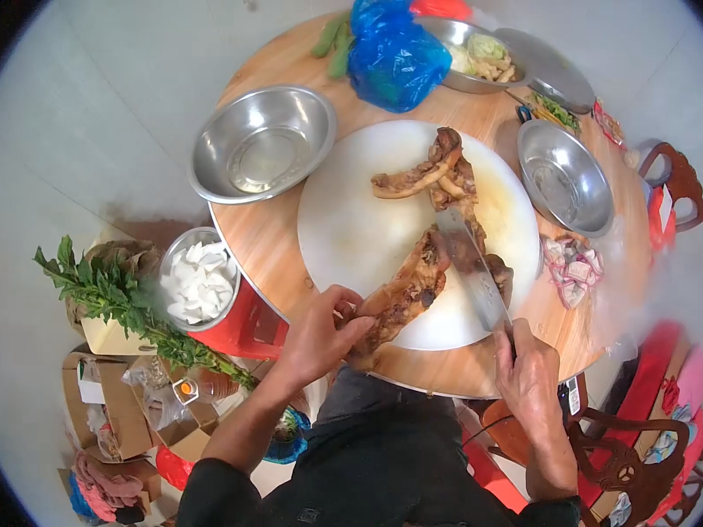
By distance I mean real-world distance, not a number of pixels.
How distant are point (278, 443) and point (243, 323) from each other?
1.644ft

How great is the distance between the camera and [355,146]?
1.442 feet

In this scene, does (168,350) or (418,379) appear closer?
(418,379)

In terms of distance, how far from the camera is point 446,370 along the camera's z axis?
388 mm

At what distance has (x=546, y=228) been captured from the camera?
442 millimetres

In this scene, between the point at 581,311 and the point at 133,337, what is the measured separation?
1294 mm

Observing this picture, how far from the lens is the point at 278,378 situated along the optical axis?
0.929 ft

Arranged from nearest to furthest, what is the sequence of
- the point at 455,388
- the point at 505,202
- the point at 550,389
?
the point at 550,389
the point at 455,388
the point at 505,202

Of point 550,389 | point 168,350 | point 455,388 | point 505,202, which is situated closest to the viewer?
point 550,389

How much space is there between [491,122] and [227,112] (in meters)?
0.578

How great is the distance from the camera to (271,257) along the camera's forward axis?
44.1 centimetres

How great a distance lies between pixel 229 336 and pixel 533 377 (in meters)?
0.709

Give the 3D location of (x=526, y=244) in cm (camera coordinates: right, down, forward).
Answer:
(30.8, -3.6, 40.6)

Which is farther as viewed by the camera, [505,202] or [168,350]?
[168,350]

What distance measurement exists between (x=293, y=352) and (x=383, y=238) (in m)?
0.213

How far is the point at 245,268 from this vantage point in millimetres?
436

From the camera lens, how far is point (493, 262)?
1.189 ft

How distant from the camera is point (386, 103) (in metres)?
0.500

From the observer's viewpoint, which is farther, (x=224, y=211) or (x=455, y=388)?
(x=224, y=211)

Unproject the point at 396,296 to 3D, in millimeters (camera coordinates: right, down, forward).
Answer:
(61, 44, 364)

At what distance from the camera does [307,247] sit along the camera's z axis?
0.413m

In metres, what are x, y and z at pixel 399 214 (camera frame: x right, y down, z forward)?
(0.074, -0.077, 0.415)

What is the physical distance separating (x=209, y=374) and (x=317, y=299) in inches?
32.15
